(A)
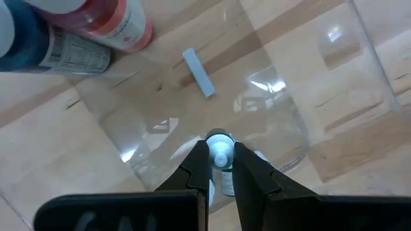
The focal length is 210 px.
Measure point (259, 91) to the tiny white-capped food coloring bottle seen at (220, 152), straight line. Approximately 0.097 metres.
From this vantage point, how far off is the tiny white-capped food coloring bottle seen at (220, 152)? Approximately 0.093 metres.
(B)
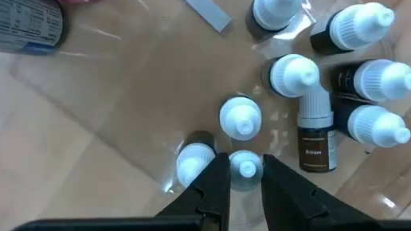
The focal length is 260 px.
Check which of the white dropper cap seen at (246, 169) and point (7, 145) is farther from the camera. Point (7, 145).
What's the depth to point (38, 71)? Approximately 0.145 metres.
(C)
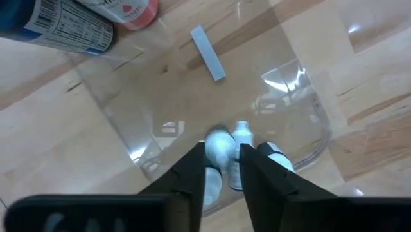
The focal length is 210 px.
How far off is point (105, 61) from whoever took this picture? Approximately 0.158 metres.
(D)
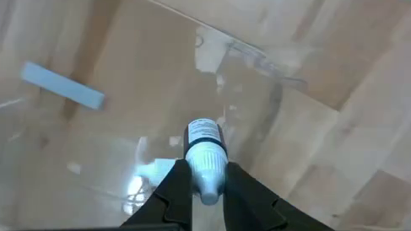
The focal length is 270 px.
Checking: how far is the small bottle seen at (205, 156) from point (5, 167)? Approximately 0.121 metres.
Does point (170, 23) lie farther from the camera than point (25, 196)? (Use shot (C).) Nope.
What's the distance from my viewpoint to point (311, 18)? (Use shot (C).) Approximately 0.150 metres.
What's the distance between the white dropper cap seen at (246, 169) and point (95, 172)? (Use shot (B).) Approximately 0.098 metres.
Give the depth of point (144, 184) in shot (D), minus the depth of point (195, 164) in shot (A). 0.080 metres.
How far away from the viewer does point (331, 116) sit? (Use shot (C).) Approximately 0.160 metres.
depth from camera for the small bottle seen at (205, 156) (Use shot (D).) Approximately 0.100 metres.
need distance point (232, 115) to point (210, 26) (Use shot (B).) Approximately 0.051 metres.
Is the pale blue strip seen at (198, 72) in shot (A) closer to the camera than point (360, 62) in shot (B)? Nope.
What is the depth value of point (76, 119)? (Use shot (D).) Approximately 0.144 metres.
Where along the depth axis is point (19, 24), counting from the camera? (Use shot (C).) Approximately 0.083 metres.
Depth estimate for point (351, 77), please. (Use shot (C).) Approximately 0.155 metres.
